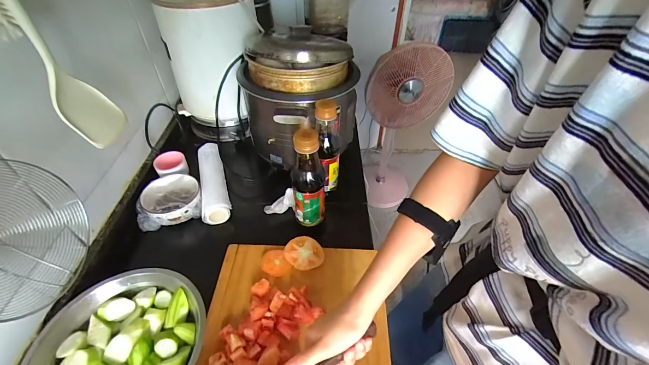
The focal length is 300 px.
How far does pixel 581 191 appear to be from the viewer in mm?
216

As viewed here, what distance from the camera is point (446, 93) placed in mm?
1423

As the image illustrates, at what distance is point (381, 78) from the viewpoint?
131.9 cm

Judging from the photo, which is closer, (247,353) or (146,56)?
(247,353)

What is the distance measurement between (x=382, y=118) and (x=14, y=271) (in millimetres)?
1419

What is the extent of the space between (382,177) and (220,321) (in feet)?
5.381

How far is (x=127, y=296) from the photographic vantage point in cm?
50.7

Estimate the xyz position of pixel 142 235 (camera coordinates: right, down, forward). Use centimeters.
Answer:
(-38.8, 11.4, 65.1)

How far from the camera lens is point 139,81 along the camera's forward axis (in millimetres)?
829

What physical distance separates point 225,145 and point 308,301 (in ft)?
1.952

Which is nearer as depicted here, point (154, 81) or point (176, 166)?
point (176, 166)

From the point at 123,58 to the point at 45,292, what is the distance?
58.1cm

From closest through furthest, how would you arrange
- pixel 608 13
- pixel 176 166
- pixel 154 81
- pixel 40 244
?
pixel 608 13 → pixel 40 244 → pixel 176 166 → pixel 154 81

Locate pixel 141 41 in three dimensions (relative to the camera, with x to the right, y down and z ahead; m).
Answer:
(-0.436, -0.336, 0.728)

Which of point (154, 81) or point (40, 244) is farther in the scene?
point (154, 81)

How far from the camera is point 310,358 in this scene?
0.364 meters

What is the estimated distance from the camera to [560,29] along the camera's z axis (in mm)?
217

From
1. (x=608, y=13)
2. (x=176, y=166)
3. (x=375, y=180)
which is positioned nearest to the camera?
(x=608, y=13)

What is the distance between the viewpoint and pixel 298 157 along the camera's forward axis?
0.533m

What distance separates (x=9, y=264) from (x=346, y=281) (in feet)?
1.574

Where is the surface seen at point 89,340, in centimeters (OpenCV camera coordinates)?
(-35.4, 23.8, 45.9)

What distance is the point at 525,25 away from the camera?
0.244 m

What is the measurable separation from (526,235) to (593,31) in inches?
6.28
